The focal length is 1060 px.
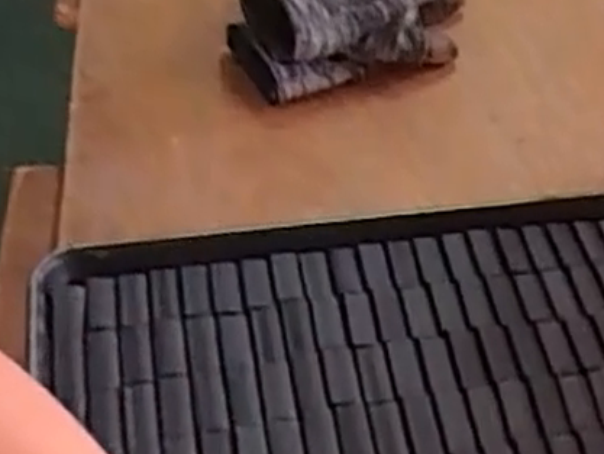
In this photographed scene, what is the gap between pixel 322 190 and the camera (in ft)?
1.974

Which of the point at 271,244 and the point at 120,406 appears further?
the point at 271,244

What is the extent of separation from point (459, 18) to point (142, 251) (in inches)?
11.79

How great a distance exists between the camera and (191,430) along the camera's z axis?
1.550 feet

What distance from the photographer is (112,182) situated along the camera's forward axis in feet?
2.007

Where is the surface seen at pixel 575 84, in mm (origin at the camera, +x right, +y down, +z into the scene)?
(175, -91, 664)

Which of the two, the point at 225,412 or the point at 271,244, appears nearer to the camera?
the point at 225,412

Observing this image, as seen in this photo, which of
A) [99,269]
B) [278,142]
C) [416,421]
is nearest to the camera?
[416,421]

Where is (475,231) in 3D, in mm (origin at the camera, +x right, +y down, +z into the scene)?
(91, 2, 553)

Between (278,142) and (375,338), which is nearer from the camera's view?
(375,338)

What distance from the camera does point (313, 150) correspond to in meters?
0.605

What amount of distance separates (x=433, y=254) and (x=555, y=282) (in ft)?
0.208

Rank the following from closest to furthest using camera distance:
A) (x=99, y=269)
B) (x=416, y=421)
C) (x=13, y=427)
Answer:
1. (x=13, y=427)
2. (x=416, y=421)
3. (x=99, y=269)

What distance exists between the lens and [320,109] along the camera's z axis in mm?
626

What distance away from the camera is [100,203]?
605mm

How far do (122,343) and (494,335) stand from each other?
0.176 metres

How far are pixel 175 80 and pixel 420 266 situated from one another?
0.225m

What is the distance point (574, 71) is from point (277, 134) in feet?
0.676

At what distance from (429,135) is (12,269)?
0.247 m

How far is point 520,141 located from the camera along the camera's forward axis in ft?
2.099

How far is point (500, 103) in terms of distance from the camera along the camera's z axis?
65.2 centimetres

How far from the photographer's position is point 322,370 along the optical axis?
1.614 ft

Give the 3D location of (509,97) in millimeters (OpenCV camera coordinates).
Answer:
(131, -82, 660)
